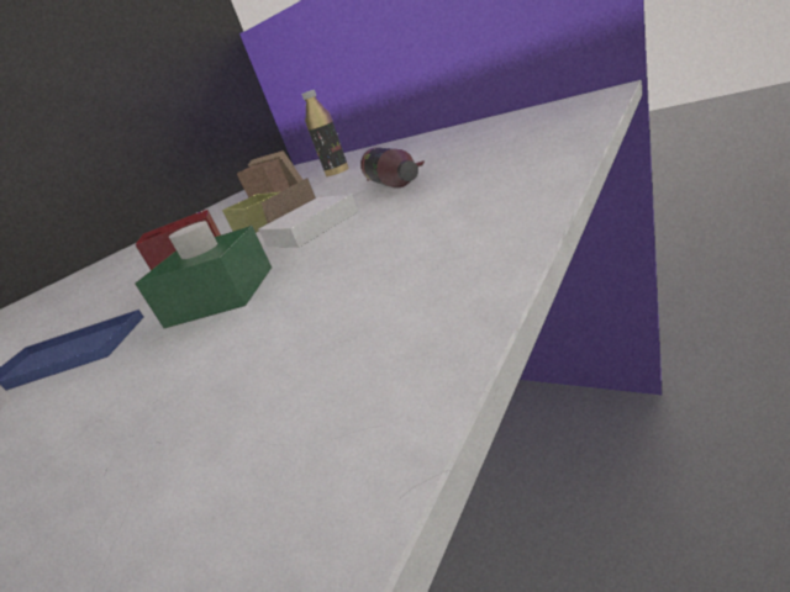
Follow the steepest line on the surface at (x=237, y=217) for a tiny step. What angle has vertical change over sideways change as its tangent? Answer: 90°.
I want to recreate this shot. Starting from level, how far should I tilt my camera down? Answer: 26°.
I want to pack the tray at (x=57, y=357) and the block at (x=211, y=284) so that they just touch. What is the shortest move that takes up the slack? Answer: 5.1 centimeters.
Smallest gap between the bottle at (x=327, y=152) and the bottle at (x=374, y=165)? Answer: 25.9 centimeters.
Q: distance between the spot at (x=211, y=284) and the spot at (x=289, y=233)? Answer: 16.2 centimeters.
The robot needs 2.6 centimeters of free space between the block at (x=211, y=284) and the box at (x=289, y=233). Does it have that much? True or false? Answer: True.
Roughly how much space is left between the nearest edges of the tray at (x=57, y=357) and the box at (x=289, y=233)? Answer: 19.0 centimeters.
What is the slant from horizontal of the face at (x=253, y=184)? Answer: 90°.
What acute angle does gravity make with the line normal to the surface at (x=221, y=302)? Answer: 90°.
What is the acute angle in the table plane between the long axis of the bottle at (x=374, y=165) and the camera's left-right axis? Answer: 68°.
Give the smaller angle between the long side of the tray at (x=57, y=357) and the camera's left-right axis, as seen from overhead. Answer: 6°.
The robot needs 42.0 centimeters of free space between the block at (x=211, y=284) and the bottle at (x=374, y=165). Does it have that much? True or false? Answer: False.
